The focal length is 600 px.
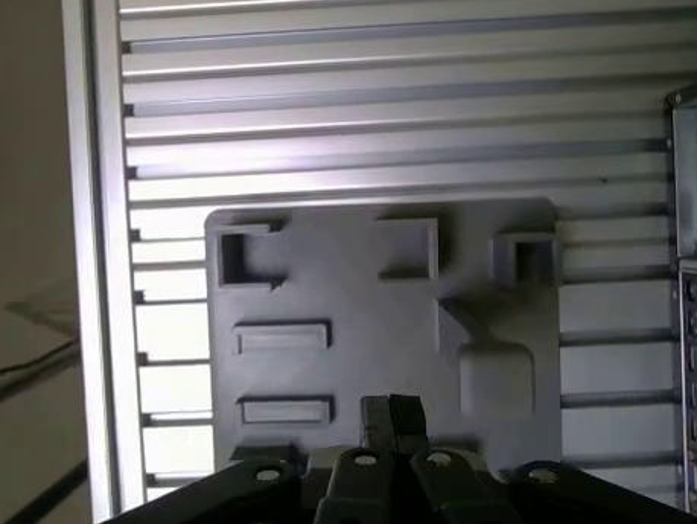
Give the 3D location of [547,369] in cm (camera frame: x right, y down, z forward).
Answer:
(12.3, 6.6, 37.6)

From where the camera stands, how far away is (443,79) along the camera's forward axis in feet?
1.206

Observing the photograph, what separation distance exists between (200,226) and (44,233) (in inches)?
36.26

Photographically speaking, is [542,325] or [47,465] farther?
[47,465]

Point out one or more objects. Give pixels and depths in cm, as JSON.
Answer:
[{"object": "grey holder tray", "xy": [356, 322], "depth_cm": 37.3}]

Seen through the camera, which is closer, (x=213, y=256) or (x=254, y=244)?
(x=213, y=256)

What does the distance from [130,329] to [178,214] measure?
0.265 ft

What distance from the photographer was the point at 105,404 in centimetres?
38.8

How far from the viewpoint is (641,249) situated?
37.3 centimetres

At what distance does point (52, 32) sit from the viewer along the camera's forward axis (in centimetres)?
112.6

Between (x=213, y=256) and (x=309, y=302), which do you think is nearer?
(x=213, y=256)

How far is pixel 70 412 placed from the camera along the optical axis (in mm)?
1177

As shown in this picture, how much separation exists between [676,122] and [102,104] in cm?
35.4

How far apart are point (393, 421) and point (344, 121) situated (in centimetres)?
25.5

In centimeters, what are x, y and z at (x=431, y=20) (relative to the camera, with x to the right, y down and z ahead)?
(5.1, -14.9, 36.5)

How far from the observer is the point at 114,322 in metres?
0.385

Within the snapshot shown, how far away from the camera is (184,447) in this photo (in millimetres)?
389

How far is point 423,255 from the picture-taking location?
14.50 inches
